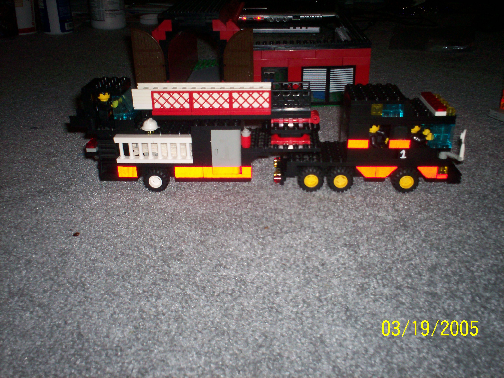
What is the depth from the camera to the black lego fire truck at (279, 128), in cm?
44.1
